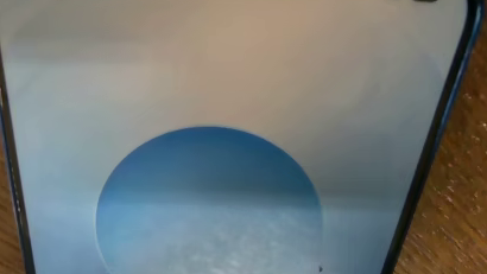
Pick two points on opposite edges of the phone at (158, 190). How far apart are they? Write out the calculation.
Real span ≈ 7.8 cm
Edges: (12, 190), (419, 190)
Span in the image = 419 - 12 = 407 px
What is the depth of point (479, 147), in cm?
7.7
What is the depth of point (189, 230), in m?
0.07
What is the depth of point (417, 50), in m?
0.06
